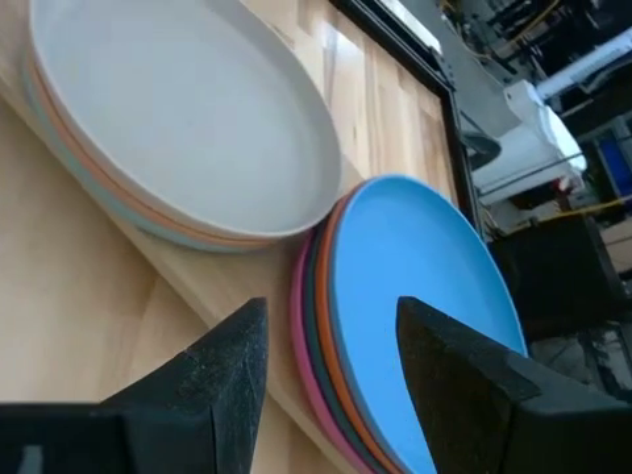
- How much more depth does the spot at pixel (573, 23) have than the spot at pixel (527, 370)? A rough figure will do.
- Roughly 3323 mm farther from the camera.
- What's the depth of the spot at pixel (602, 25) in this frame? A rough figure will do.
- Looks like 3353 mm.
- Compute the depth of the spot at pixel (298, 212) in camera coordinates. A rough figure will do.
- Looks like 263 mm.
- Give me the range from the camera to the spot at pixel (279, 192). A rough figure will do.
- Estimated at 270 mm.
